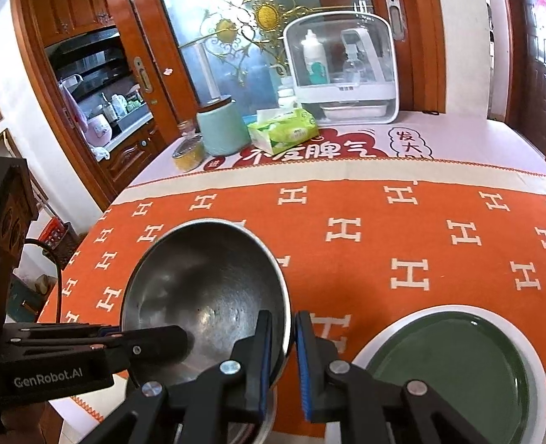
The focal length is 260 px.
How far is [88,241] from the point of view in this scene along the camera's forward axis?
50.2 cm

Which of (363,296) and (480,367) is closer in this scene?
(480,367)

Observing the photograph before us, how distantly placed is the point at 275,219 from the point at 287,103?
0.383 m

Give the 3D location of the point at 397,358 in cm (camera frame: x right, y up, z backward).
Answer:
(9.4, -10.0, -15.3)

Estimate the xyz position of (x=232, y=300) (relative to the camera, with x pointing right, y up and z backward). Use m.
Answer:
(-0.024, -0.046, -0.145)

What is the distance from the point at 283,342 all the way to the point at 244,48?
2.650 ft

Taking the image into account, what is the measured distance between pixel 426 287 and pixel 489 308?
0.083m

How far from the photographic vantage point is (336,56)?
50.4 centimetres

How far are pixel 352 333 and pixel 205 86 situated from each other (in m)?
0.821

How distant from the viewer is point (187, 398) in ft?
0.201

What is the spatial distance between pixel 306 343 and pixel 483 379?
0.617 ft

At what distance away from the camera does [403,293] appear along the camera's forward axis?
23.8 cm

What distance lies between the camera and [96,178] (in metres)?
1.139

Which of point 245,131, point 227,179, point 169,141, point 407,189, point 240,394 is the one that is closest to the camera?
point 240,394

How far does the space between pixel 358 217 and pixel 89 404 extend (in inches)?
17.99

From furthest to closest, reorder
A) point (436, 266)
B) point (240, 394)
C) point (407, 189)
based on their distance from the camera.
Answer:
point (407, 189), point (436, 266), point (240, 394)

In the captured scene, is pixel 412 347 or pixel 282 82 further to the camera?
pixel 282 82

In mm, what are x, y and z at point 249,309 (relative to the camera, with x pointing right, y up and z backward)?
(-14, -49, -137)

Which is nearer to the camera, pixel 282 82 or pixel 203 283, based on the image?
pixel 203 283

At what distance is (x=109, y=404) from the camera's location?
0.660 ft

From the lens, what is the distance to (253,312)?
0.440ft

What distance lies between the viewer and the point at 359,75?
1.645ft

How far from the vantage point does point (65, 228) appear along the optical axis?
3.636ft
